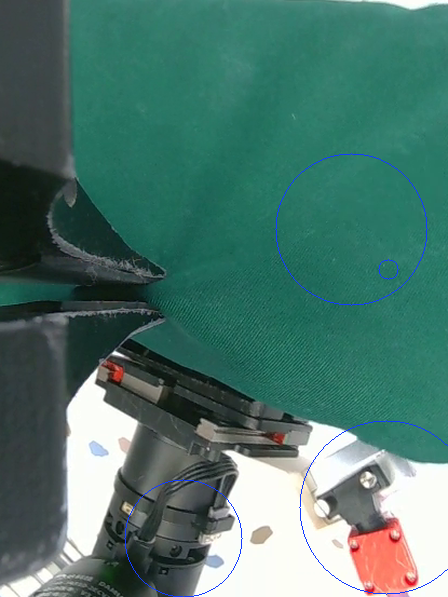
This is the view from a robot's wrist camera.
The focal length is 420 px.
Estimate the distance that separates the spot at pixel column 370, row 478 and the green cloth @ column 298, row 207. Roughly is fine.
Roughly 4 in.
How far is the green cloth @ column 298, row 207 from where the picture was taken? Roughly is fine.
Roughly 6 in.
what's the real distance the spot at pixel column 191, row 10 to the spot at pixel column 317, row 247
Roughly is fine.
Roughly 5 in.
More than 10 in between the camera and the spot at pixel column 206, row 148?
No.
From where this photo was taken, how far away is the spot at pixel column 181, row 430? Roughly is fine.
Roughly 7 in.
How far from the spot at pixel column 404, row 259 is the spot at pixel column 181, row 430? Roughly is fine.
Roughly 4 in.
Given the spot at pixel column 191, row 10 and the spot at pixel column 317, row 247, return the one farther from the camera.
The spot at pixel column 191, row 10.
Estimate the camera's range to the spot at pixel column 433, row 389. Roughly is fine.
Roughly 5 in.
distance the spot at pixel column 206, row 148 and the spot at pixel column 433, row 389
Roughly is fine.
Roughly 5 in.
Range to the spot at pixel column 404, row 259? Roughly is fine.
Roughly 6 in.
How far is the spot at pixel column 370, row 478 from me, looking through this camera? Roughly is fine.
Roughly 6 in.
